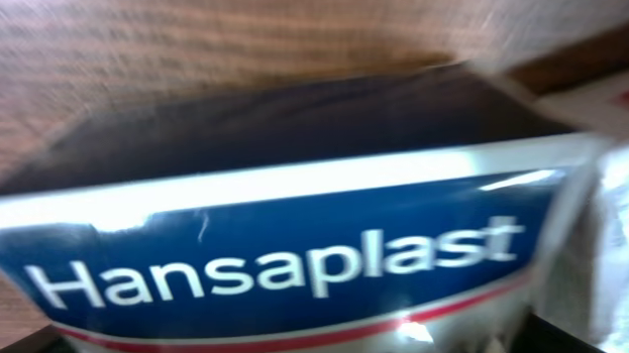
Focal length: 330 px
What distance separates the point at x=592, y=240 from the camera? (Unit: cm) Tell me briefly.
The point at x=592, y=240 sits about 6.5 cm away.

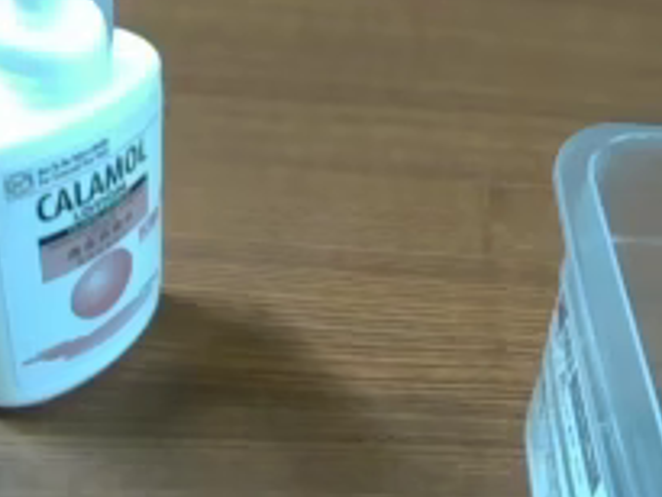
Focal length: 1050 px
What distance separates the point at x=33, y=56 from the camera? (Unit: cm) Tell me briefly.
The point at x=33, y=56 sits about 23.1 cm away.

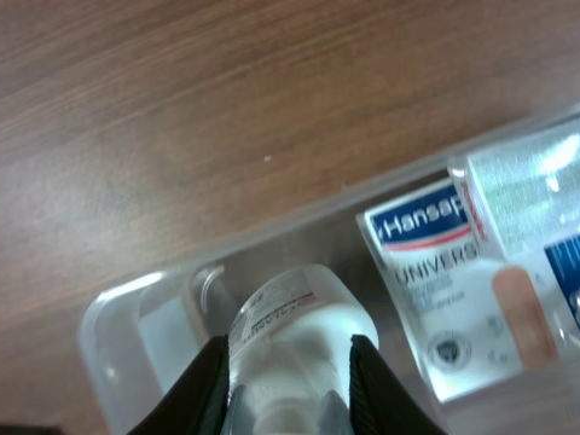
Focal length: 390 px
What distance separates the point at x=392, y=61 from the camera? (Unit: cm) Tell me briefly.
The point at x=392, y=61 sits about 24.0 cm away.

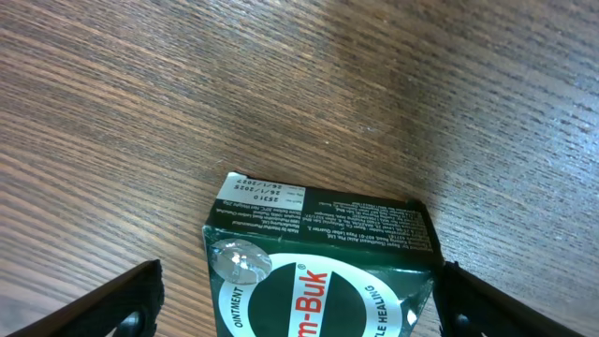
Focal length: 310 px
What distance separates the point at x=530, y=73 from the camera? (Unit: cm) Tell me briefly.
The point at x=530, y=73 sits about 7.2 cm away.

